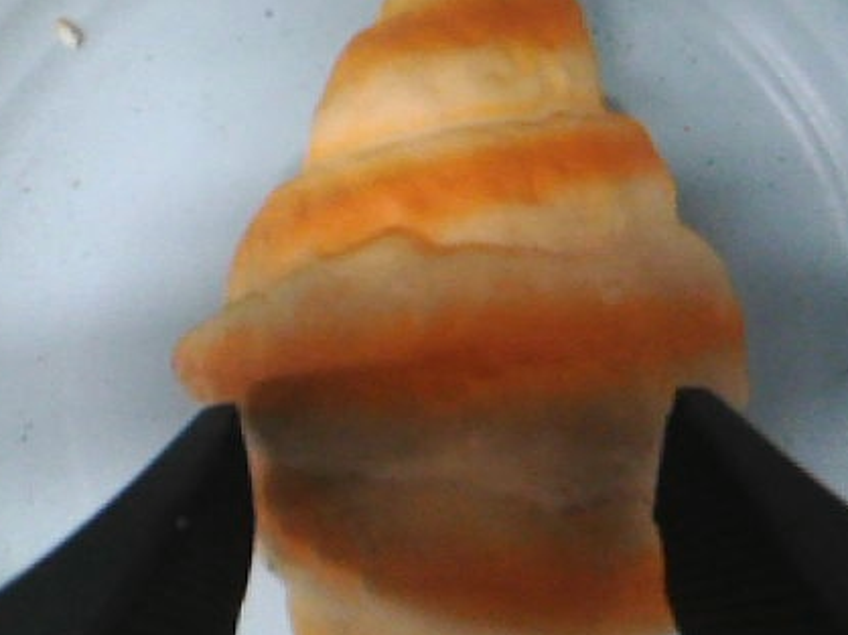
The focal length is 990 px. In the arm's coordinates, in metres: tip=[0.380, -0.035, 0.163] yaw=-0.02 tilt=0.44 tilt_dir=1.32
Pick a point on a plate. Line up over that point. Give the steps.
Plate: at (31, 201)
Going straight down, the gripper lands at: (464, 461)
Offset right in the image ≈ -0.064 m
Offset up in the image ≈ 0.037 m
Image right, in the arm's axes = (cos(yaw), sin(yaw)) = (cos(-0.02), sin(-0.02)) = (1.000, -0.020)
Image up, in the arm's axes = (-sin(yaw), cos(yaw)) = (0.020, 1.000)
Move = offset right × image right + offset up × image up = -0.064 × (1.000, -0.020) + 0.037 × (0.020, 1.000) = (-0.063, 0.038) m
Target = tip + move = (0.380, -0.035) + (-0.063, 0.038) = (0.317, 0.003) m
Distance to move = √((-0.063)² + 0.038²) = 0.074 m
Already lined up (within 0.02 m)? 0.074 ≥ 0.02, so no
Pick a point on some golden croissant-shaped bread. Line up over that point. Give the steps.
Golden croissant-shaped bread: at (471, 309)
Going straight down, the gripper lands at: (464, 461)
Offset right in the image ≈ 0.002 m
Offset up in the image ≈ 0.019 m
Image right, in the arm's axes = (cos(yaw), sin(yaw)) = (cos(-0.02), sin(-0.02)) = (1.000, -0.020)
Image up, in the arm's axes = (-sin(yaw), cos(yaw)) = (0.020, 1.000)
Move = offset right × image right + offset up × image up = 0.002 × (1.000, -0.020) + 0.019 × (0.020, 1.000) = (0.002, 0.019) m
Target = tip + move = (0.380, -0.035) + (0.002, 0.019) = (0.382, -0.016) m
Distance to move = √(0.002² + 0.019²) = 0.019 m
Already lined up (within 0.02 m)? 0.019 < 0.02, so yes
